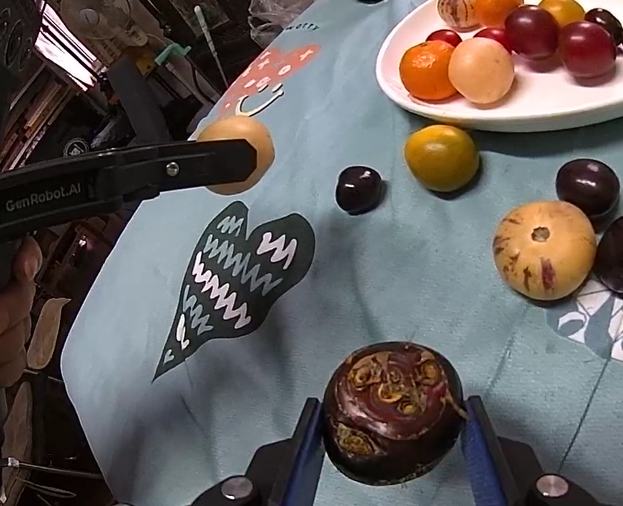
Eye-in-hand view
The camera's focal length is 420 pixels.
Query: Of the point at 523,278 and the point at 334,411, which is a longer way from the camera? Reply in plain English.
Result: I think the point at 523,278.
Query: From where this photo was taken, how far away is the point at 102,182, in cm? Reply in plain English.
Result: It's roughly 11.6 centimetres from the lens.
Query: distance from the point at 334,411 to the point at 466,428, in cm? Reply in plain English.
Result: I'd say 3.7 centimetres.
